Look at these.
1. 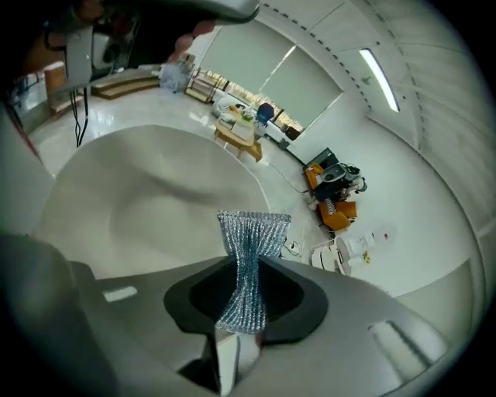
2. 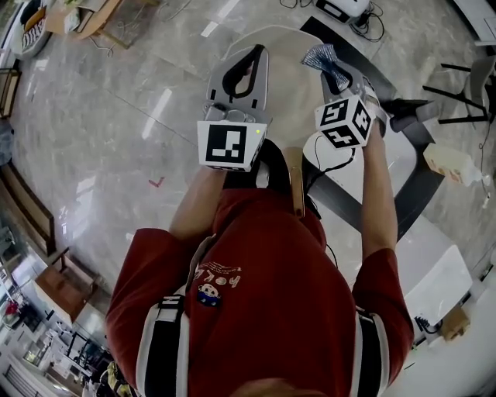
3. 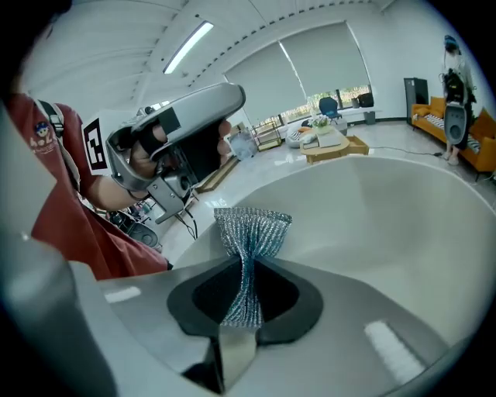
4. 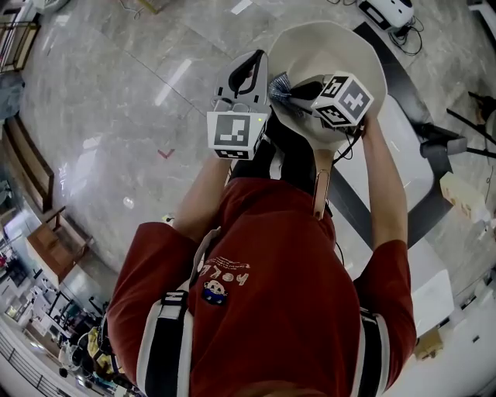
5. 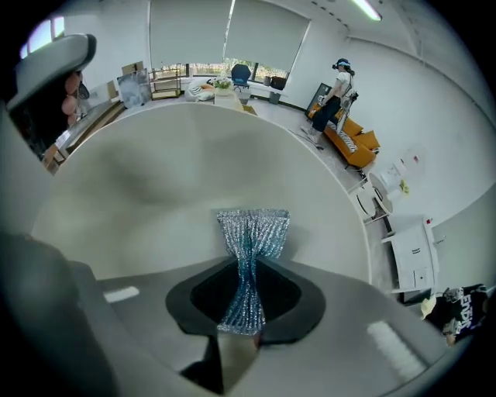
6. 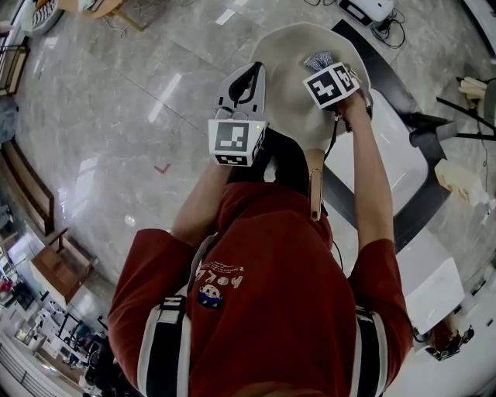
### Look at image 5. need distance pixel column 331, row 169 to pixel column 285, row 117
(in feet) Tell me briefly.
approx 5.2 ft

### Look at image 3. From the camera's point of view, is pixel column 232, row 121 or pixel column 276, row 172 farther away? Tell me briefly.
Pixel column 232, row 121 is the farther one.

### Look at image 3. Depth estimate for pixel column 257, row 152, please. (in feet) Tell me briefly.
It's 10.8 ft away.

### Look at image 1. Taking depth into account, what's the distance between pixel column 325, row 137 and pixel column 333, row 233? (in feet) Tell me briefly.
Just about 9.1 ft.

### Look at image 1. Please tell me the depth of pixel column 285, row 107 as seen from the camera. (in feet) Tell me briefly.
8.7 ft or so.

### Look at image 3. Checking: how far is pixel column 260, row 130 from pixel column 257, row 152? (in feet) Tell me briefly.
Estimated: 2.3 ft.

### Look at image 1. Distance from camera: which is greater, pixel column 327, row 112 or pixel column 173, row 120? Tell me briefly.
It would be pixel column 327, row 112.

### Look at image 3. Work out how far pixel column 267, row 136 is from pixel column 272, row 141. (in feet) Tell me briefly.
~0.7 ft

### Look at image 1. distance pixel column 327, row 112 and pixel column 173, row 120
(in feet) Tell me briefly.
Best guess: 12.2 ft.

